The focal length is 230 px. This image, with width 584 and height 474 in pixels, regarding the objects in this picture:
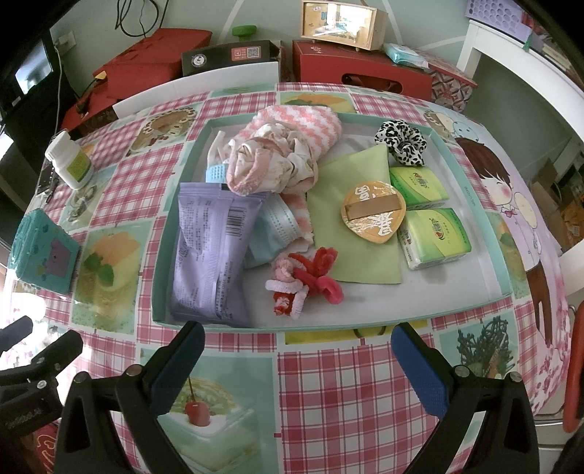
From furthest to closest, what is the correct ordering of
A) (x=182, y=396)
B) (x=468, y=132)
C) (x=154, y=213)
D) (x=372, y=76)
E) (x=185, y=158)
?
(x=372, y=76) > (x=468, y=132) > (x=185, y=158) > (x=154, y=213) > (x=182, y=396)

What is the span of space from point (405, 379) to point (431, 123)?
0.38 metres

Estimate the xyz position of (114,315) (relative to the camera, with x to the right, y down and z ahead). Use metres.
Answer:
(-0.169, 0.054, 0.152)

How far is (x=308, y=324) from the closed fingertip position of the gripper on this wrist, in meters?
0.03

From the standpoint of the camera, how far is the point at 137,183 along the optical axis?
218mm

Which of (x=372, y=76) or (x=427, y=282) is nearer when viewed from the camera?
(x=427, y=282)

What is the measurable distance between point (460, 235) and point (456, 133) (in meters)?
0.27

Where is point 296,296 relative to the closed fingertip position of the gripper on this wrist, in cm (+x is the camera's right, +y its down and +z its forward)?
(-0.1, -1.2, 1.0)

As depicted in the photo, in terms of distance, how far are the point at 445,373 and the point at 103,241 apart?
30.5 centimetres

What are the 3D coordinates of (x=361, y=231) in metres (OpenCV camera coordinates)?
(0.050, -0.019, 0.166)

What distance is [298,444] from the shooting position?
11.3 cm

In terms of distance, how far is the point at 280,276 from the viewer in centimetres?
14.0

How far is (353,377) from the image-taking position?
137 millimetres

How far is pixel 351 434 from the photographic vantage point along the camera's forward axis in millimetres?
116

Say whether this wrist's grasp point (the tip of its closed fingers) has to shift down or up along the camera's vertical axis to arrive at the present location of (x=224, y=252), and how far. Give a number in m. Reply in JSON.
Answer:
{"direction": "up", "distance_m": 0.039}

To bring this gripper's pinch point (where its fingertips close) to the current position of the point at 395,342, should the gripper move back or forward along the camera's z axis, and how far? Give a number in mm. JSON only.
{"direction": "back", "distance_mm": 31}

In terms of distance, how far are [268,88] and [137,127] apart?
9.65 inches

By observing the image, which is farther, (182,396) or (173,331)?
(173,331)

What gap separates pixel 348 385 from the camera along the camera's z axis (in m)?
0.13

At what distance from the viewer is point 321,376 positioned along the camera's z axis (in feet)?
0.45

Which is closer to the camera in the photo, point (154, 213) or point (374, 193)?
point (374, 193)

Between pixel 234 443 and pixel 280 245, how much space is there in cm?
14.9

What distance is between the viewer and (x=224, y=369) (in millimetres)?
139

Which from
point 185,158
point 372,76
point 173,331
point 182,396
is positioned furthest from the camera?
point 372,76

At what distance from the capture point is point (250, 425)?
0.12 meters

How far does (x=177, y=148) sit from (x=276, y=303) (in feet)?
0.81

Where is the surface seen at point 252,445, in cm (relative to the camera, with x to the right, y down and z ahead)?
(-3.0, 13.1, 11.3)
